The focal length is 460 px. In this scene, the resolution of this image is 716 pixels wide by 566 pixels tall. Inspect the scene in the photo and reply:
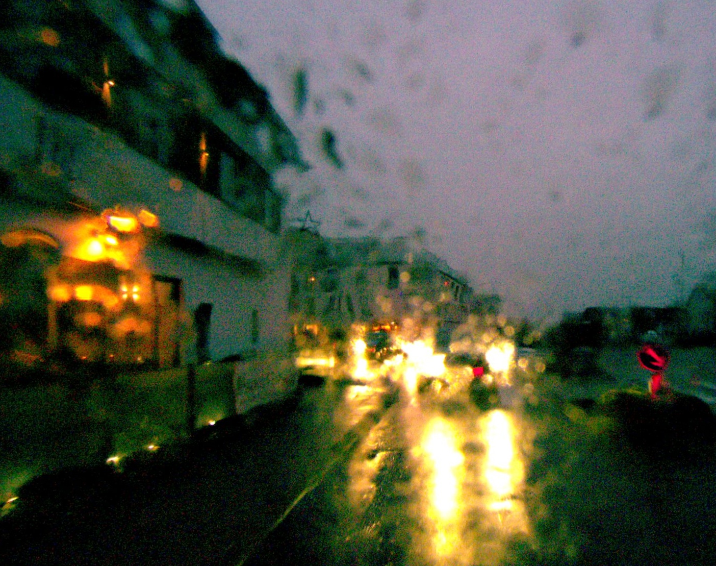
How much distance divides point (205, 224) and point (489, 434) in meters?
7.84

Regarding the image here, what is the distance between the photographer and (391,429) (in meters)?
8.22

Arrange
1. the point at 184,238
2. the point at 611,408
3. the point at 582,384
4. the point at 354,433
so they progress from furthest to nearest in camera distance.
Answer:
the point at 582,384 > the point at 184,238 > the point at 354,433 > the point at 611,408

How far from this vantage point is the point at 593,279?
6.65 metres

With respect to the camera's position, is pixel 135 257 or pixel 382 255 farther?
pixel 382 255

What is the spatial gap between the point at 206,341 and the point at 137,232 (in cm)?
318

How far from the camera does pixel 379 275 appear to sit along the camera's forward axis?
2120 inches

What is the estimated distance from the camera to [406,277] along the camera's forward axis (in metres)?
52.5

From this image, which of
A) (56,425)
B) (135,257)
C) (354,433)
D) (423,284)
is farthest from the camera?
(423,284)

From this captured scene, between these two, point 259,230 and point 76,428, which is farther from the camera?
point 259,230

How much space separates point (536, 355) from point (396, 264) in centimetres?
3064

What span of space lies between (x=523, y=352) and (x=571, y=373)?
12.0 meters

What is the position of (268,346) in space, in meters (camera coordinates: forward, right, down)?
(14.91, -2.54, 1.95)

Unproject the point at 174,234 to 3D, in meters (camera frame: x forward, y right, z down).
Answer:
(10.41, -3.43, -0.90)

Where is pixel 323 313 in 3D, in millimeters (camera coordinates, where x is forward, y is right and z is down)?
(56074, -3465, 3637)

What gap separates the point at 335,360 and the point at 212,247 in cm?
637

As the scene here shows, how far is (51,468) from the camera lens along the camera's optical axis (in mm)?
4248

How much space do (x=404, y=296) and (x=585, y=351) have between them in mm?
29787

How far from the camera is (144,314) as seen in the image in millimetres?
11094

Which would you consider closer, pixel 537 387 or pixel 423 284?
pixel 537 387

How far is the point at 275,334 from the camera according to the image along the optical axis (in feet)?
50.7

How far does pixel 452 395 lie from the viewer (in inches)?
434

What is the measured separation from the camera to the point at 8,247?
22.6 feet
